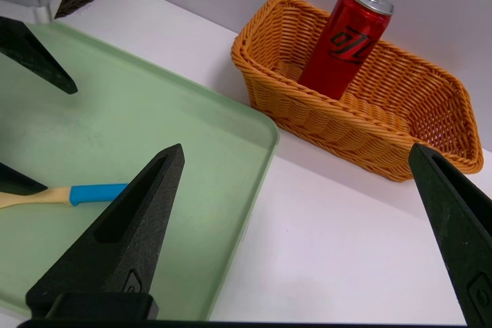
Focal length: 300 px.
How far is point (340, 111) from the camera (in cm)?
29.1
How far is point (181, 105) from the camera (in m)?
0.35
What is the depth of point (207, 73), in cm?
39.6
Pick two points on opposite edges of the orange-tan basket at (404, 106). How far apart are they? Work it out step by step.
Real span ≈ 29.1 cm
Opposite edges: (237, 36), (483, 159)
Span in pixels = √((483 - 237)² + (159 - 36)²) = 275 px
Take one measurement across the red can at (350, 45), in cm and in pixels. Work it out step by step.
Real span ≈ 5.2 cm
Opposite edges: (322, 31), (368, 54)
Span in pixels = √((368 - 322)² + (54 - 31)²) = 51 px
